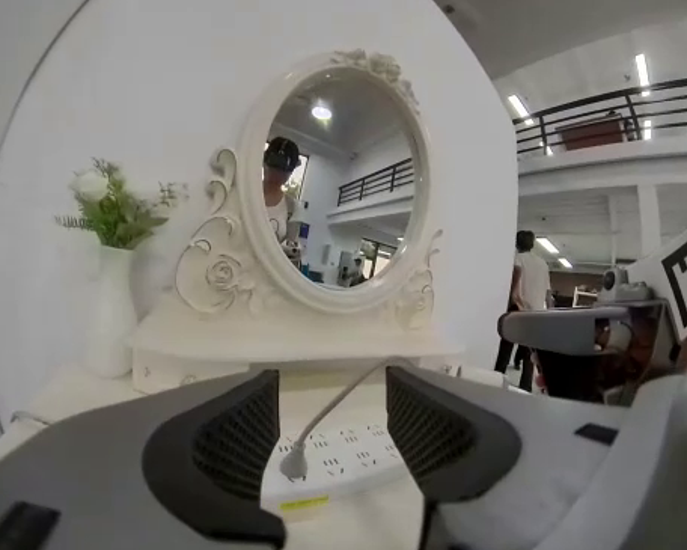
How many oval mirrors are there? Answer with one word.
One
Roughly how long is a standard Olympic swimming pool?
An Olympic swimming pool is 50 metres long.
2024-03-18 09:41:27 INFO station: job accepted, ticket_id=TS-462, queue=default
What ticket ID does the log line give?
TS-462
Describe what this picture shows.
A gripper's two jaws are in front of a white vanity with an ornate oval mirror, a vase of flowers and a power strip with a plug in it, with a large indoor space behind.
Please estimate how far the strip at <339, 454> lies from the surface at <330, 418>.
~4.2in
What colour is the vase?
White
